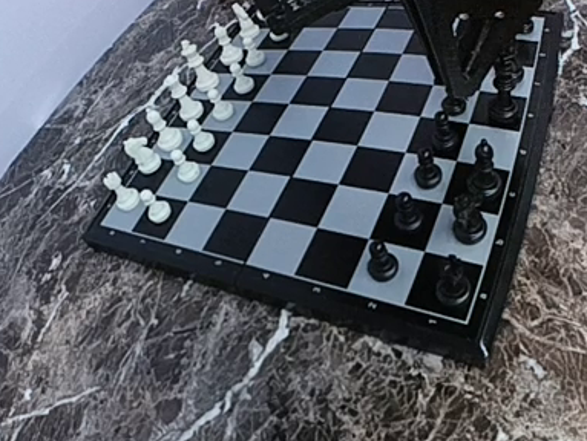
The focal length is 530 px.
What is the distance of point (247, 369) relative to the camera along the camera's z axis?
27.4cm

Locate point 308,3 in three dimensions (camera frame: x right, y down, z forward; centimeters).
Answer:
(0.8, -10.1, 23.3)

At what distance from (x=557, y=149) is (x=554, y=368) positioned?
140 mm

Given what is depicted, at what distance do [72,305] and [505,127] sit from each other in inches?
12.13

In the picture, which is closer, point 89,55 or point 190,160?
point 190,160

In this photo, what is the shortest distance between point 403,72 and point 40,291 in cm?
30.9

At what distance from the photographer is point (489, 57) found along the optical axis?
0.271m

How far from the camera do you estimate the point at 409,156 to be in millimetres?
305

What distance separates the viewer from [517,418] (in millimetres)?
215

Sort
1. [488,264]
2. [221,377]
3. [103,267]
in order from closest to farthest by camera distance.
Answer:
[488,264] < [221,377] < [103,267]

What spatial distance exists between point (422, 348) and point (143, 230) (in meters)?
0.196

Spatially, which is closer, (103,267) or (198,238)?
(198,238)

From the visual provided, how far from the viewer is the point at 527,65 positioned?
0.321 meters

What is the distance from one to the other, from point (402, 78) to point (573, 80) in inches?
4.82

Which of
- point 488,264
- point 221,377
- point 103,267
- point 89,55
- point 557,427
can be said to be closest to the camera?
point 557,427

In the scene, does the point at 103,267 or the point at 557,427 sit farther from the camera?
the point at 103,267

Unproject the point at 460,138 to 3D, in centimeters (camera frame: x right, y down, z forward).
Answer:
(9.9, -5.0, 30.1)

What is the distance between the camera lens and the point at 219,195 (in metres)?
0.336

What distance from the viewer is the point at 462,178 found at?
0.284 metres

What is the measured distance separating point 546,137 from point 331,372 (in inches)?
7.23

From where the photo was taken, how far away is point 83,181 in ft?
1.400

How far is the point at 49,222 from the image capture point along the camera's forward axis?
0.410m

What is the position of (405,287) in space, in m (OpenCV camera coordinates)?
(0.056, 0.032, 0.256)
